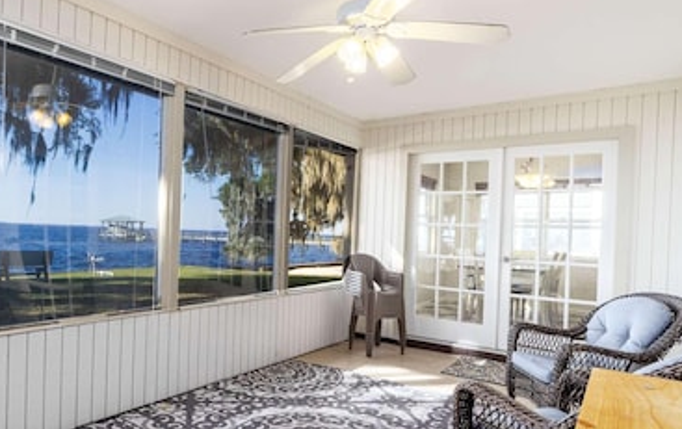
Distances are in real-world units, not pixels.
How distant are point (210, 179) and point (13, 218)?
1.49 m

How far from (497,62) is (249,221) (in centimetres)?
215

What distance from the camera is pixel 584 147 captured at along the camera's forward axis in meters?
4.79

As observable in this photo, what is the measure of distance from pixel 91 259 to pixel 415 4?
7.60 feet

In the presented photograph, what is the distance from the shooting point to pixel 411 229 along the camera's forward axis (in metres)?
5.38

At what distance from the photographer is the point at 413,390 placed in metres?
3.75

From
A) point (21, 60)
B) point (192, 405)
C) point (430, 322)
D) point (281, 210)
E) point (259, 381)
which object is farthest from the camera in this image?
point (430, 322)

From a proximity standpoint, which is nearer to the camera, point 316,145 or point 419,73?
point 419,73

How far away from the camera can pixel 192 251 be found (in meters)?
3.40

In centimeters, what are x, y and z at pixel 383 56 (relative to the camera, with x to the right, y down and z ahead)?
(18, -78, 259)

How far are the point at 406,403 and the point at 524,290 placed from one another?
6.46ft

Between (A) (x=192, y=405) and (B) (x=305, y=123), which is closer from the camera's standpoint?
(A) (x=192, y=405)

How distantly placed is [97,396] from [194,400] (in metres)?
0.68

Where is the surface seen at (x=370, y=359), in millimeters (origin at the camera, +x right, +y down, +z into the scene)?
(234, 1329, 4604)

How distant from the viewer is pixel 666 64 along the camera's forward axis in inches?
158

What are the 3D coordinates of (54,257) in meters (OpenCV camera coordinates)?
(-1.58, 0.23, 2.50)

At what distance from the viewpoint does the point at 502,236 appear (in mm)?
5014

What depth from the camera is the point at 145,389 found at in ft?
9.67

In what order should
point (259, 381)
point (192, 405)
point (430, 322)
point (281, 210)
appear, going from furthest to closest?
point (430, 322)
point (281, 210)
point (259, 381)
point (192, 405)

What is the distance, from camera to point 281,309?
14.1 ft

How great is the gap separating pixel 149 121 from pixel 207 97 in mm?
569

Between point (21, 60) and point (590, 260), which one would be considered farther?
point (590, 260)

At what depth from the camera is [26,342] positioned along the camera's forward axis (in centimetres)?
229
